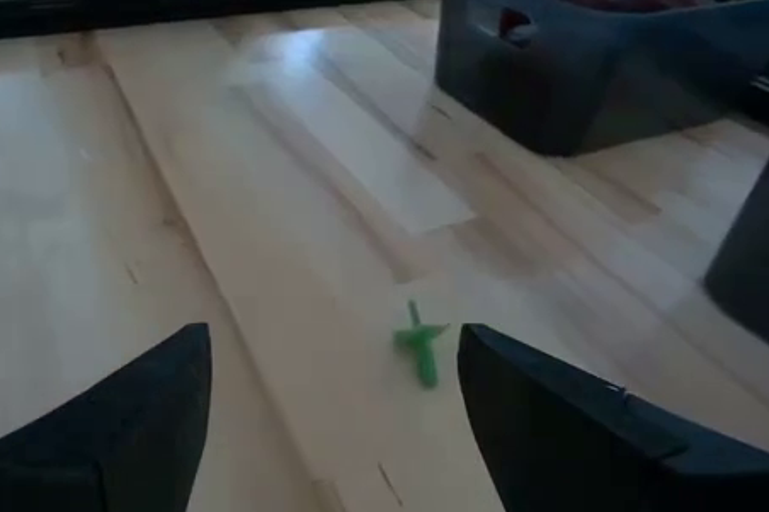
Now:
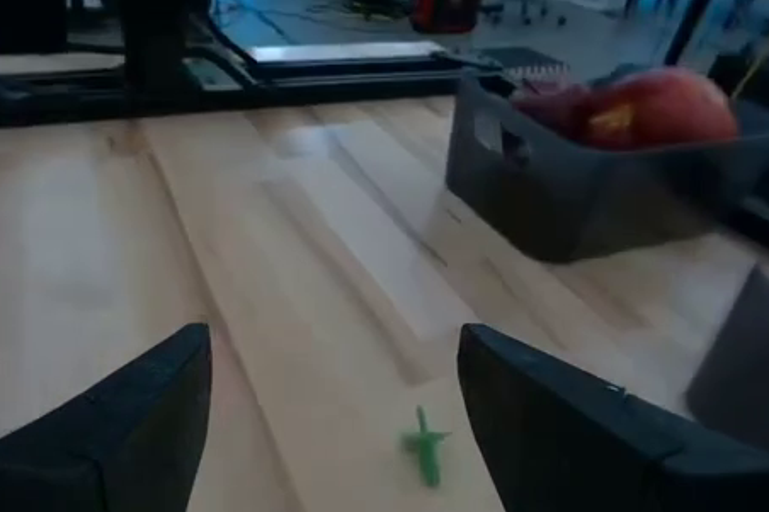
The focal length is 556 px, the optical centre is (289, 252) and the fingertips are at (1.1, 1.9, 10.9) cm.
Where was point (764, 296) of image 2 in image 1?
out of view
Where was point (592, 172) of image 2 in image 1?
[606, 42]
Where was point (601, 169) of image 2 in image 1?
[616, 37]
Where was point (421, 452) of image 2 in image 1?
[415, 349]
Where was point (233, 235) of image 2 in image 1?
[200, 141]
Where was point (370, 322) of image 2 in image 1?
[355, 221]
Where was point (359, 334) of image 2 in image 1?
[344, 233]
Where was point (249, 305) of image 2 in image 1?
[218, 210]
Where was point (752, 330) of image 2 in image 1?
out of view
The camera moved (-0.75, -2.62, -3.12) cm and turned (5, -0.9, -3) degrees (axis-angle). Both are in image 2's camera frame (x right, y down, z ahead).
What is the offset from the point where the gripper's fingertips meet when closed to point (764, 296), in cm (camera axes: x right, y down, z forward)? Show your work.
Same point in image 1: out of view, so can't triangulate
Estimated depth ≈ 21.6 cm
Right of the camera ≈ 18.7 cm
Down from the camera ≈ 1.7 cm
From the fingertips = (right, down, depth) - fingertips = (18.7, 1.7, 21.6) - (1.1, 1.9, 10.9) = (17.6, -0.2, 10.7) cm
Is that point where the fingertips would close? no
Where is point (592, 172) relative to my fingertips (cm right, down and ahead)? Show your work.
Same point in image 1: (606, 42)
Lens distortion: small
With the camera's turn undone = (606, 42) rotated by (-5, 0.9, 3) degrees = (618, 111)
Shift in y = 111 - 172 = -61 px
Pixels from centre = 111 - 252 = -141 px
Depth = (focal length × move down - pixels from centre × move ahead) / shift = (556 × (-2.62) - (-141) × (-3.12)) / (-61) = (-1456.72 - 439.92) / (-61) = -1896.64 / (-61) = 31.1 cm
Right of the camera ≈ 17.1 cm
Down from the camera ≈ -4.5 cm
From the fingertips = (right, down, depth) - fingertips = (17.1, -4.5, 31.1) - (1.1, 1.9, 10.9) = (16.0, -6.4, 20.2) cm
Is that point where the fingertips would close? no
